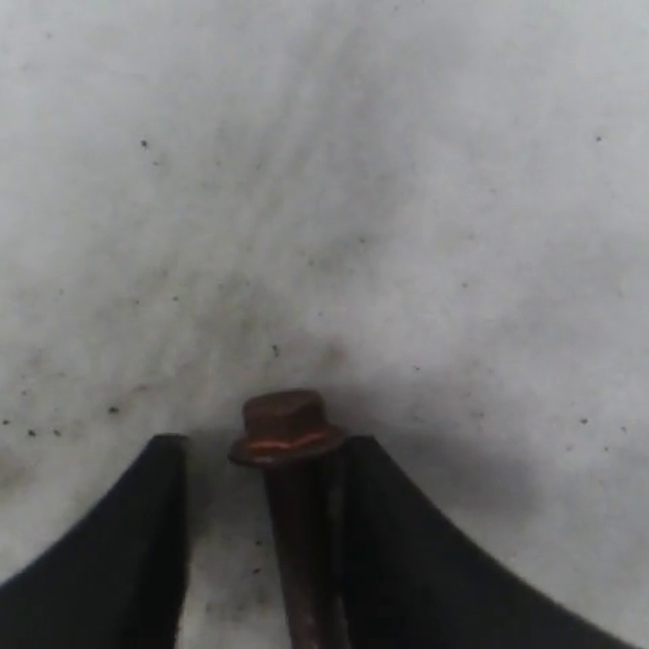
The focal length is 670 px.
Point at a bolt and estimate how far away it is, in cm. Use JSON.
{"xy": [285, 442], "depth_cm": 10.7}
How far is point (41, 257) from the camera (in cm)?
12.4
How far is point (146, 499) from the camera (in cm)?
9.0
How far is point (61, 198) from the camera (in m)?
0.124
